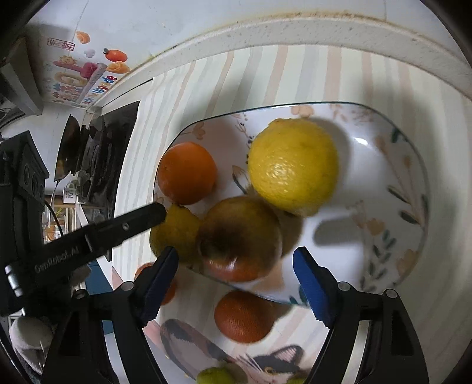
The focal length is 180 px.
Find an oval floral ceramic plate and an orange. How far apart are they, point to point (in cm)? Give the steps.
Oval floral ceramic plate: pixel (368, 235), depth: about 11.0 cm
Orange: pixel (187, 168), depth: about 15.3 cm
Difference in the image plane: about 15.2 cm
Depth difference = 15.3 - 11.0 = 4.3 cm
Straight-line distance = sqrt(difference in the image plane^2 + depth difference^2) = sqrt(15.2^2 + 4.3^2) = 15.8 cm
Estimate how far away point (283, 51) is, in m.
0.157
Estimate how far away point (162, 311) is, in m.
0.250
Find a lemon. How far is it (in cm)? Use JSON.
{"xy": [292, 162], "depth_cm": 9.1}
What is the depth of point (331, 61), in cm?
12.9
